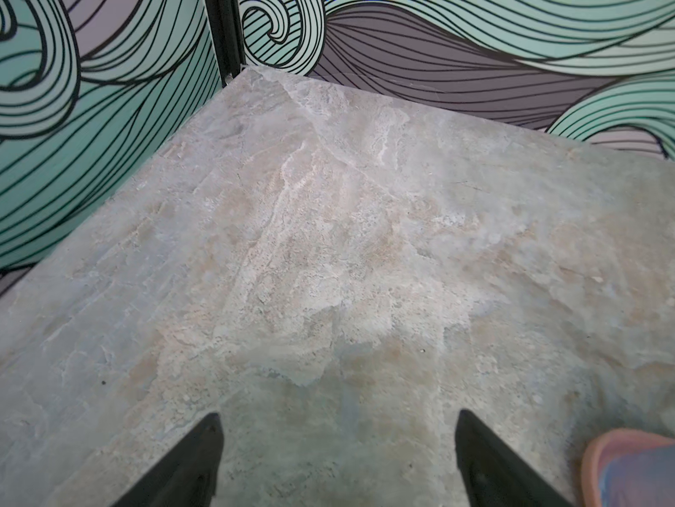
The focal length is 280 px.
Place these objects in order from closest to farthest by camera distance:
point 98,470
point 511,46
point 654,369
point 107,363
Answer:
point 98,470 < point 107,363 < point 654,369 < point 511,46

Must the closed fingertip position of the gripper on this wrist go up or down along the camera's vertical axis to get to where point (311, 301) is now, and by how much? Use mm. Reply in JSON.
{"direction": "up", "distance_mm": 22}

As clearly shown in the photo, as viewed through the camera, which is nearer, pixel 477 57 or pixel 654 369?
pixel 654 369

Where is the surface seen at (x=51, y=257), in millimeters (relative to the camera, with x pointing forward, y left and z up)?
(190, 190, -2)

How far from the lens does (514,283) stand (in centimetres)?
21.2

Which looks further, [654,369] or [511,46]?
[511,46]

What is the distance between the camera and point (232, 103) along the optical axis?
0.32m

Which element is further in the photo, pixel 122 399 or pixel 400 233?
pixel 400 233

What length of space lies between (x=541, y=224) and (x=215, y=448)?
287 millimetres

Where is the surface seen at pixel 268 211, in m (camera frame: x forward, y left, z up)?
(0.231, 0.056, 0.031)

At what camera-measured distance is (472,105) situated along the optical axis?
15.11 inches

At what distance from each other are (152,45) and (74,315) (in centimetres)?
26.6

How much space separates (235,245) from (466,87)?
0.35 metres

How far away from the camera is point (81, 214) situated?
261 mm

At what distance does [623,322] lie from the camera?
20.1 centimetres

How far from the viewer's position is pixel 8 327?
16.2 cm

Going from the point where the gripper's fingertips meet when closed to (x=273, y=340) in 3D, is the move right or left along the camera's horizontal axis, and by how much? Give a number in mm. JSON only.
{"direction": "left", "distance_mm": 40}

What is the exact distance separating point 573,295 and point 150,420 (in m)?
0.28

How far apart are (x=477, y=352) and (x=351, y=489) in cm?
10.4

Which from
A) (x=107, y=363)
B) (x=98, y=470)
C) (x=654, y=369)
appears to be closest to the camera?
(x=98, y=470)

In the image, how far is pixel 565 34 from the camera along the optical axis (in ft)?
1.05

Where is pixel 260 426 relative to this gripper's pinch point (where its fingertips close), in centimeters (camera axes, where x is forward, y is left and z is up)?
(5.0, 4.0, -3.1)

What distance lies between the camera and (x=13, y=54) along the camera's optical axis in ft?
0.64

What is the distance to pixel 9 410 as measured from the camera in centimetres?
13.9

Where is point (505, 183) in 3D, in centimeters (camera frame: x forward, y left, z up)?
(28.1, -16.7, 6.5)

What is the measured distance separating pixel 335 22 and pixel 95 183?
31.9cm

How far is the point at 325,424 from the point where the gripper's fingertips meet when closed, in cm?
6.2
